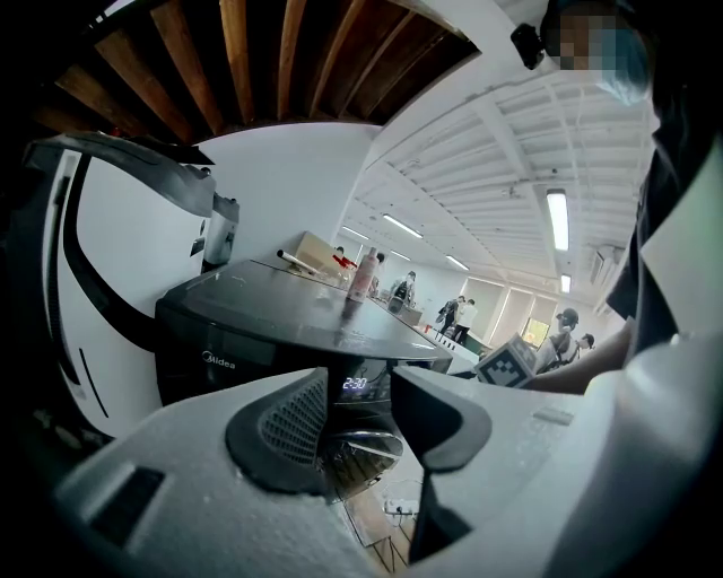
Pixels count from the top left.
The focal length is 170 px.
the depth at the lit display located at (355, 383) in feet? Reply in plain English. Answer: Approximately 0.8ft.
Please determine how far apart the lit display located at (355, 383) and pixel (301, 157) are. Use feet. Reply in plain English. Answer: That's roughly 5.8ft.
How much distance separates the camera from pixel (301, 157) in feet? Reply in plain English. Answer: I'd say 4.2ft.
